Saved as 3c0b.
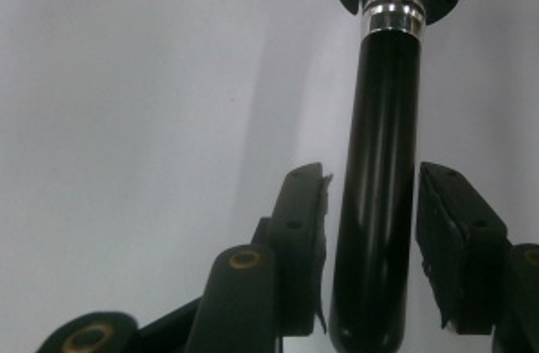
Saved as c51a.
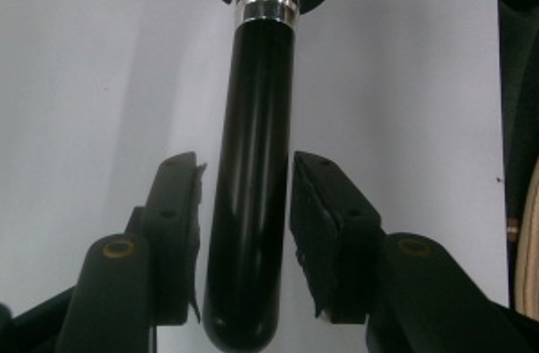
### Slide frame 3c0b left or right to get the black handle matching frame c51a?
left

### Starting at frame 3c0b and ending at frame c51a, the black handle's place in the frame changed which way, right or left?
left

